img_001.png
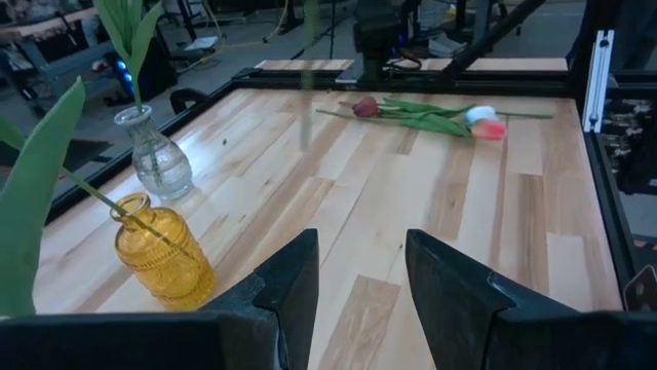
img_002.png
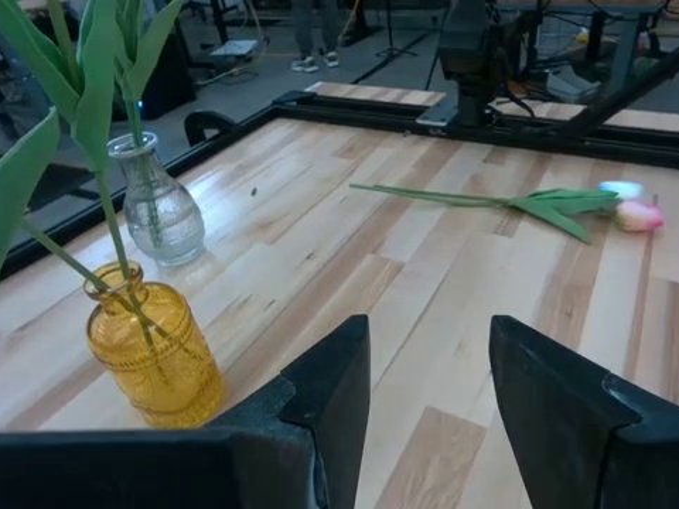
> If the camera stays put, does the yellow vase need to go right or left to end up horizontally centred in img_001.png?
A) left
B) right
B
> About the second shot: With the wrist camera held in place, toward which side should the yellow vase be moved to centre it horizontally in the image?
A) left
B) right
B
